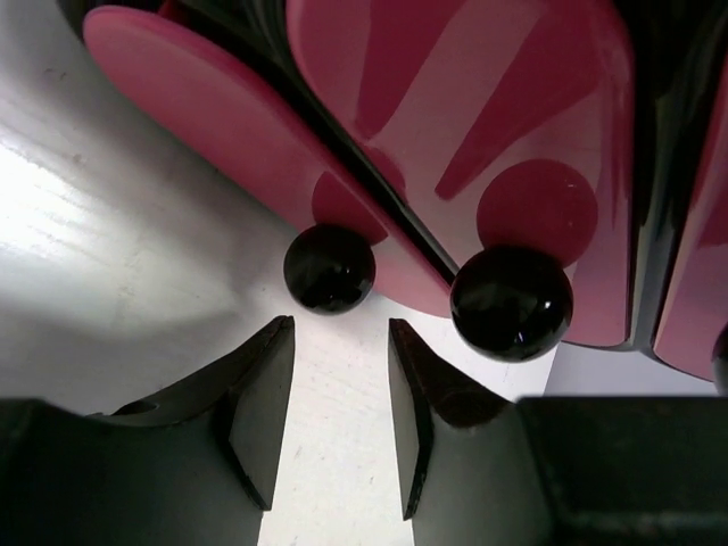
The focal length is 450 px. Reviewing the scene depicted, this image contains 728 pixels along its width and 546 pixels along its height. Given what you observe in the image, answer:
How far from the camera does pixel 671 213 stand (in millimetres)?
75

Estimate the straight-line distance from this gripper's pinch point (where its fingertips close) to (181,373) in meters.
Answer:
0.057

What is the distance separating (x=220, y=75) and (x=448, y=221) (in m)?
0.058

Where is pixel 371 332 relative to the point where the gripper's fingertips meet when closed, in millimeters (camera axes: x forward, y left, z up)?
(98, -14, -14)

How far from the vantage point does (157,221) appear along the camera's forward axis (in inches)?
5.29

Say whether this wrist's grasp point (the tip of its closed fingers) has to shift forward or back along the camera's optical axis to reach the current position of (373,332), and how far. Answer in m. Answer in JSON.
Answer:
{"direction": "forward", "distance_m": 0.101}

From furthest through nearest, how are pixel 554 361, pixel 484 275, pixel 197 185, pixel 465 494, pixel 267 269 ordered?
pixel 554 361
pixel 267 269
pixel 197 185
pixel 484 275
pixel 465 494

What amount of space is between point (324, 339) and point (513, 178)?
149 mm

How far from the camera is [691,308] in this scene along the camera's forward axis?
10.3 cm

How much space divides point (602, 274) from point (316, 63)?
7.9 cm

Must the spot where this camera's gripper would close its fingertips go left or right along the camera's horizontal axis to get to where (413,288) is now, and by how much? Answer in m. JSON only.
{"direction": "right", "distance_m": 0.027}

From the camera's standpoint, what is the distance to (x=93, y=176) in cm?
11.7

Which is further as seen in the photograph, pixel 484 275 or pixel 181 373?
pixel 181 373

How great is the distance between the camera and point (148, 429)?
48 mm

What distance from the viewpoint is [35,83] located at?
103 millimetres

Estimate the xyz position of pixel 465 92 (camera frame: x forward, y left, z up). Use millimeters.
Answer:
(65, -16, 27)

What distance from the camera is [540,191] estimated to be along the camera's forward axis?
81 millimetres

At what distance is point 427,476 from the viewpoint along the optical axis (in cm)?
6.2

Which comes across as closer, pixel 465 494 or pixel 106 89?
pixel 465 494

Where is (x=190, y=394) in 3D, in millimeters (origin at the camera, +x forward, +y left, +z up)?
(83, 31, -22)

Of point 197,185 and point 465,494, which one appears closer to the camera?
point 465,494

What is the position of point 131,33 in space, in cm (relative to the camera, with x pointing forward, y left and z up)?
(7.9, 4.0, 4.4)

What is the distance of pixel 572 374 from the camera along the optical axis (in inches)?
30.16

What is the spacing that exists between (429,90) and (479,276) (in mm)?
44

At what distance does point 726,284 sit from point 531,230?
39 millimetres

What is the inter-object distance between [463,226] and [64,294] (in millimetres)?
104

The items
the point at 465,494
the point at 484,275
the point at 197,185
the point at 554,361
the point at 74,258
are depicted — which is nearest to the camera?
the point at 465,494
